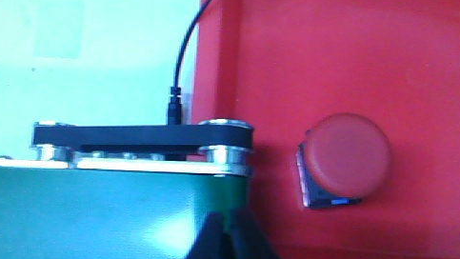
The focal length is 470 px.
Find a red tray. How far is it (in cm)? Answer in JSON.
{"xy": [398, 26], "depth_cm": 29.9}
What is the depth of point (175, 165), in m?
0.21
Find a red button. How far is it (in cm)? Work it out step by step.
Pixel: (348, 152)
Edge pixels: (305, 155), (390, 155)
Size in pixels = 390 - 305 = 85 px
True size ~ 3.6 cm
Distance = focal length * true size / size in pixels = 470 * 3.6 / 85 = 19.9 cm
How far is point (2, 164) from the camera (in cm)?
21.8
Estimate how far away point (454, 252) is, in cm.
26.7
